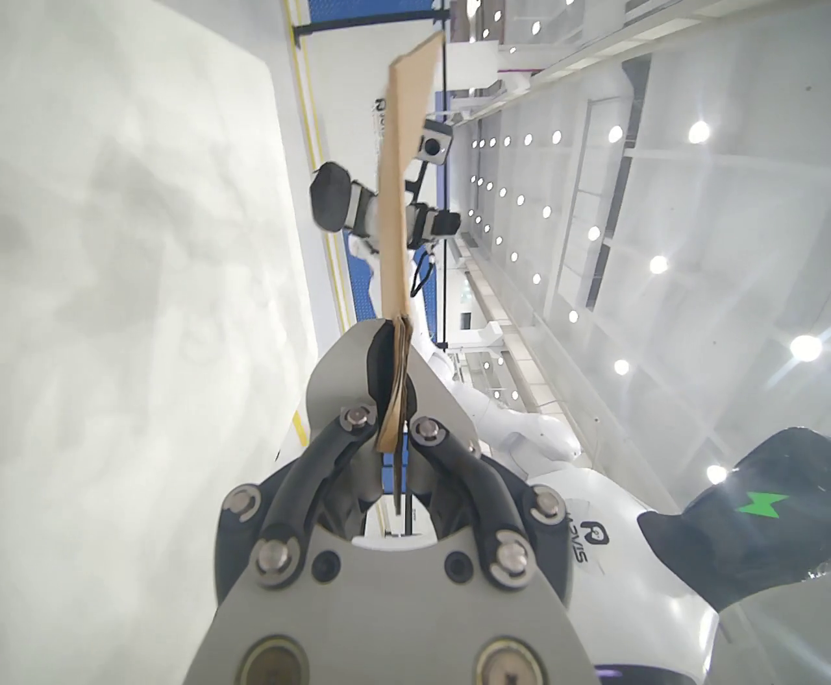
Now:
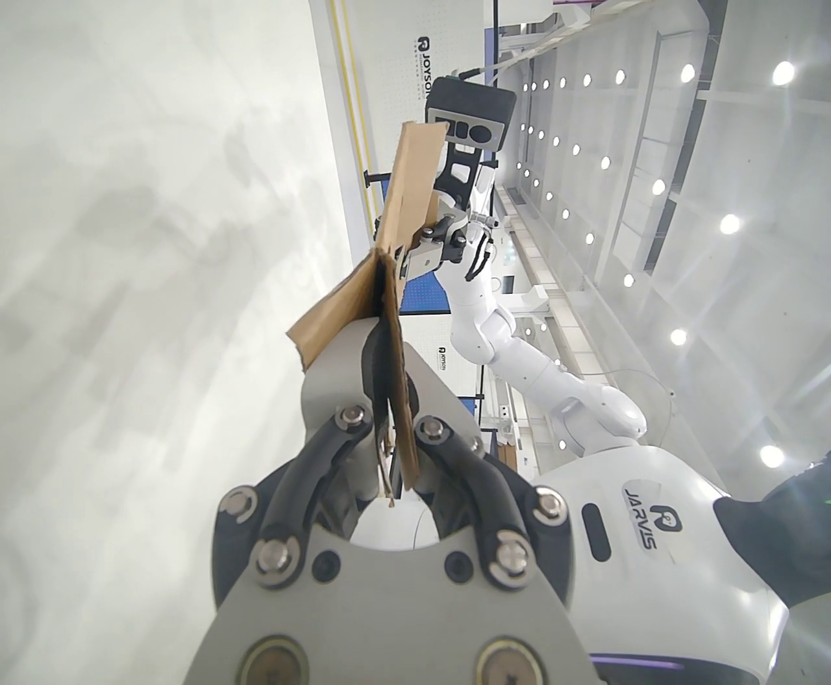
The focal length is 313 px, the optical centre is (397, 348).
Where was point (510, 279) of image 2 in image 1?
[467, 316]
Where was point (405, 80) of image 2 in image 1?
[364, 135]
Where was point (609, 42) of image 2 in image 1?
[546, 107]
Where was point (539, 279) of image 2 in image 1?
[493, 315]
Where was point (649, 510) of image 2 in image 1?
[580, 526]
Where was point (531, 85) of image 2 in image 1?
[479, 143]
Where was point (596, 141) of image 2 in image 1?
[538, 192]
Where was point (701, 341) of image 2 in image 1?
[642, 370]
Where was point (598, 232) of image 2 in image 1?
[544, 273]
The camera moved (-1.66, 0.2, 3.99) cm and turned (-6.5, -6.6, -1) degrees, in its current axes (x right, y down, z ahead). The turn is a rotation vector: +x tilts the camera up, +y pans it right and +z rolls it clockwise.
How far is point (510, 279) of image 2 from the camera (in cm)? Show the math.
In image 1: (467, 316)
Lens distortion: small
With the camera's turn undone = (467, 316) rotated by (6.5, 6.6, 1) degrees = (509, 279)
Shift in x = 509 - 510 = -1 px, too small to triangulate
Depth by eye ≈ 644.6 cm
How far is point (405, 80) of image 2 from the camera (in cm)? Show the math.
In image 1: (364, 135)
Lens distortion: too large to triangulate
Depth by eye ≈ 228.9 cm
